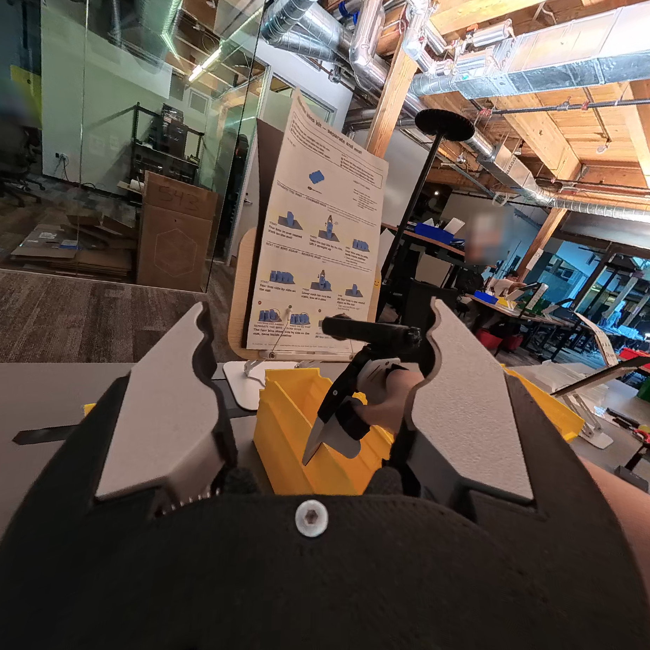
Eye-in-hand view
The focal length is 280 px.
Depth to the spot at pixel <268, 59>, please. (in m) Just the number.

3.14

What distance separates the spot at pixel <127, 466> from the camera in m? Just the number.

0.06

Next: depth of the spot at pixel <557, 64> minus depth of the spot at pixel <366, 234>. (in m) Just the number.

1.44

Estimate the real-world distance between the spot at pixel <557, 64> and the spot at pixel <507, 284>. (in m) Just the number.

3.14

Can you estimate how far the spot at pixel <9, 271> is from the spot at pixel <366, 234> in m? Just the number.

2.75

In this photo, does the spot at pixel <367, 66> lie less than 2m from the point the shot was taken from?

no

At what distance from the camera does the spot at pixel <9, 271> appear in m? Just the number.

2.00

